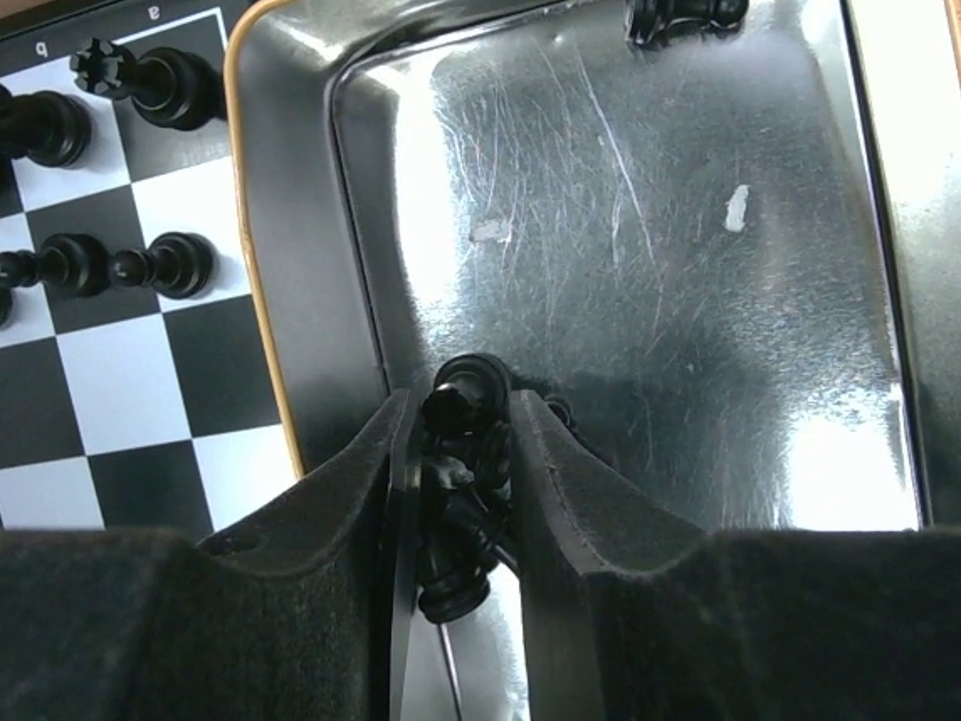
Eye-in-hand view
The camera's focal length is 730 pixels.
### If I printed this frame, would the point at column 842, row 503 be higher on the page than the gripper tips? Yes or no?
no

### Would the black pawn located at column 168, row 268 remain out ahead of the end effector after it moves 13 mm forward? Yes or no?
yes

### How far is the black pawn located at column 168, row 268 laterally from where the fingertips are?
left 68 mm

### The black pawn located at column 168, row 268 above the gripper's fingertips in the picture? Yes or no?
yes

